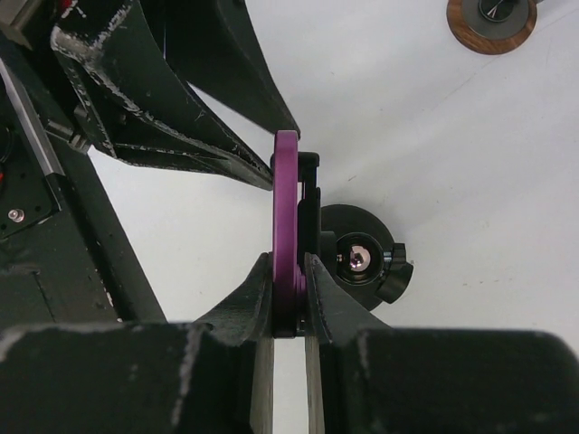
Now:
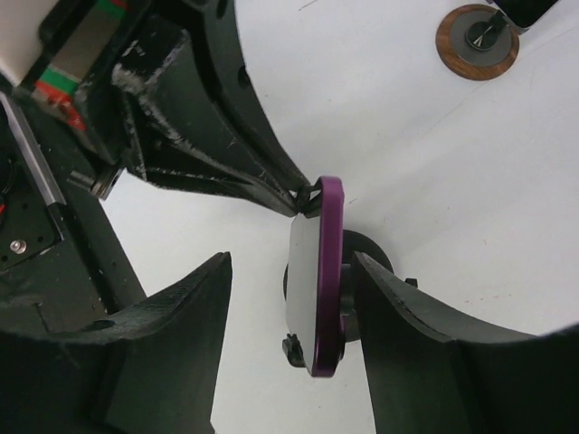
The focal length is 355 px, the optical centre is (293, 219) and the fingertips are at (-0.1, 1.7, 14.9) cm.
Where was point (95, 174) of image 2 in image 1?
[73, 126]
